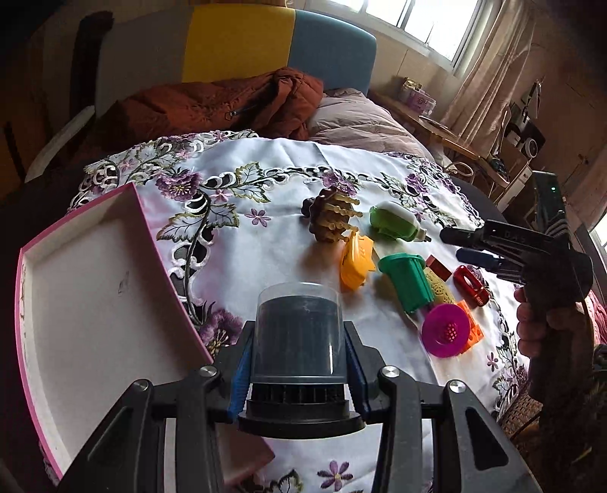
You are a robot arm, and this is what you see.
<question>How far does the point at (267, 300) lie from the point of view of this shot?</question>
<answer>~4.1 in</answer>
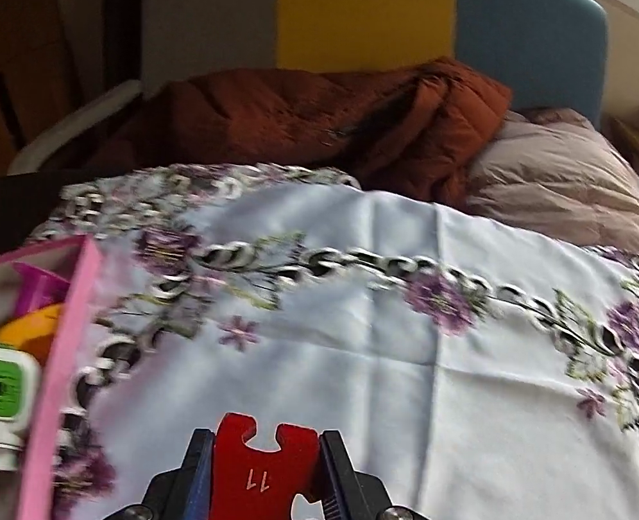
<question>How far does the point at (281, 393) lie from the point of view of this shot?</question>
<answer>~8.9 in</answer>
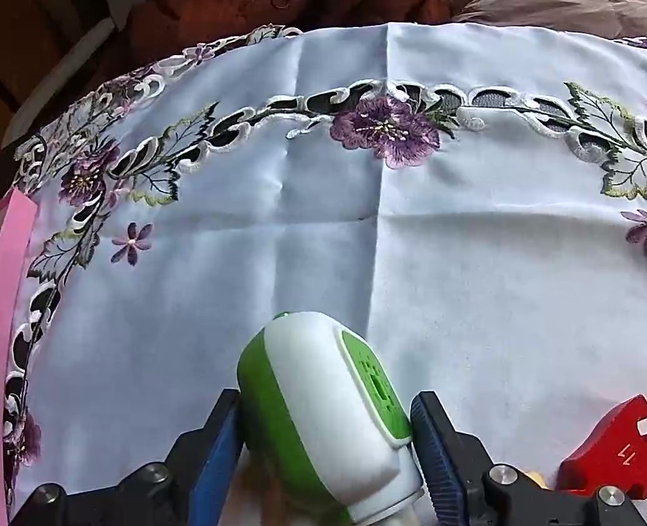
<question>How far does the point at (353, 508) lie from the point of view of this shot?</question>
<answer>~3.2 in</answer>
